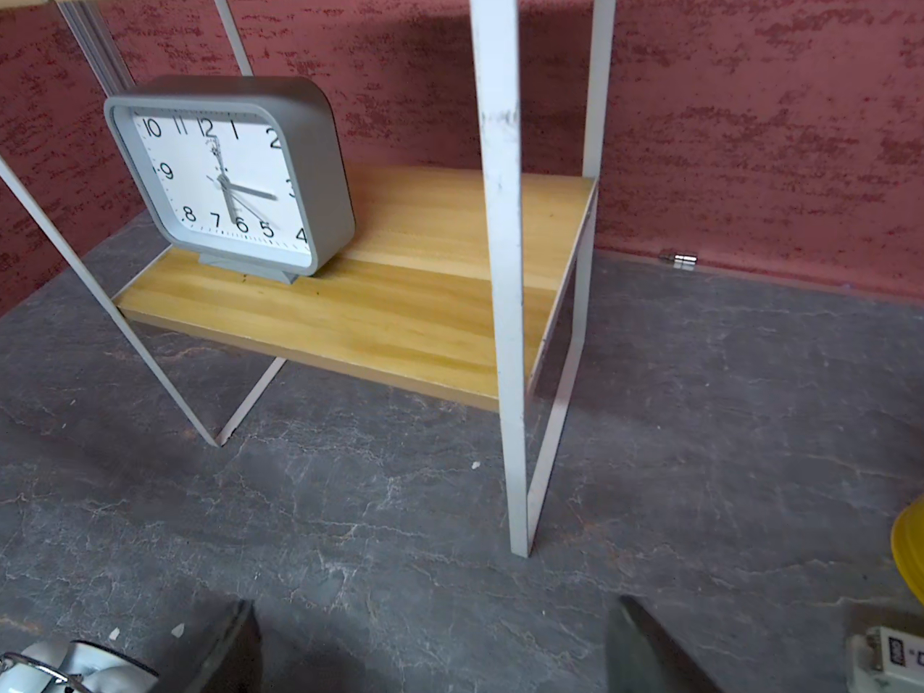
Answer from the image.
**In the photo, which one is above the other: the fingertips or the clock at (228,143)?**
the clock at (228,143)

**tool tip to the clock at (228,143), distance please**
approximately 276 millimetres

